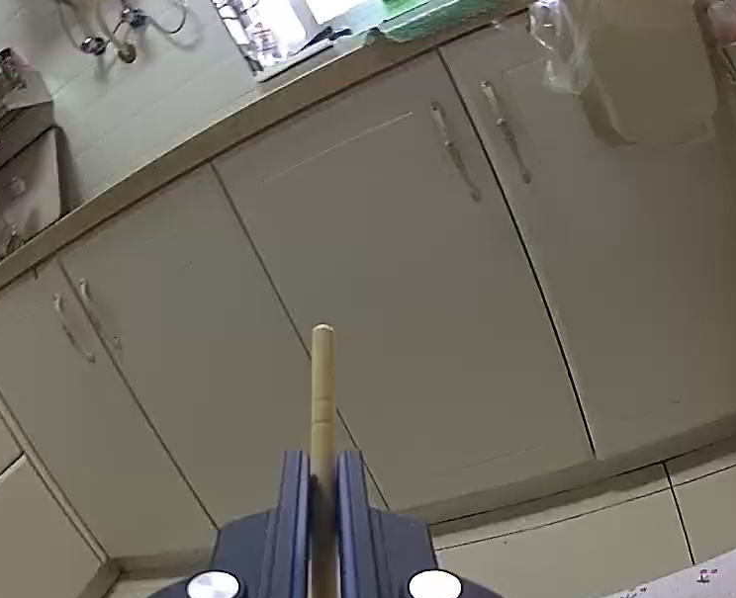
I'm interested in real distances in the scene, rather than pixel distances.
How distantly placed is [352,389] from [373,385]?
3.6 cm

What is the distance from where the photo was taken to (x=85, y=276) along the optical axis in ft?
3.287

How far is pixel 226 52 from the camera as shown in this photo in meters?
1.365

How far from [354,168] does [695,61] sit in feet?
1.579

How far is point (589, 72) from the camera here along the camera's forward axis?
2.072 feet

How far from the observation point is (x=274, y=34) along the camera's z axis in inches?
54.69

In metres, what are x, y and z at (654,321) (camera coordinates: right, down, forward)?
(0.418, 0.030, 0.819)

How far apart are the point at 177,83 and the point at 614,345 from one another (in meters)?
1.175

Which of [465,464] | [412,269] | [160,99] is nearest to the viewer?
[412,269]

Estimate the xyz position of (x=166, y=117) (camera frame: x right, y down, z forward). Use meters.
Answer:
(-0.504, -0.467, 1.442)

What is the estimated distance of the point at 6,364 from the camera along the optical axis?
1.128m

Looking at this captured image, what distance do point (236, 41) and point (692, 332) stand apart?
1170mm

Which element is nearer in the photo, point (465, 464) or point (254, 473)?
point (465, 464)

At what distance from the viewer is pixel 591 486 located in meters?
0.977

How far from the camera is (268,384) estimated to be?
1.005 meters

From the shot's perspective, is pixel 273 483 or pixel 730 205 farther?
pixel 273 483

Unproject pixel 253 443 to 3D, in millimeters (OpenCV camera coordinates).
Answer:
(-204, 259, 1060)

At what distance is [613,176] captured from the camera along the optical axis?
29.77 inches

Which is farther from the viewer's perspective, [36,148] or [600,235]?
[36,148]

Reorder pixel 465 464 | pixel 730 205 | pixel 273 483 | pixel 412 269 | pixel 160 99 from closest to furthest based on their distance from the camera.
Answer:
pixel 730 205 → pixel 412 269 → pixel 465 464 → pixel 273 483 → pixel 160 99

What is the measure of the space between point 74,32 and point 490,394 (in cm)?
137.3

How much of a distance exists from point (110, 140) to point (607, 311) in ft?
4.256

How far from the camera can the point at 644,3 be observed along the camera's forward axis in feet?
1.853
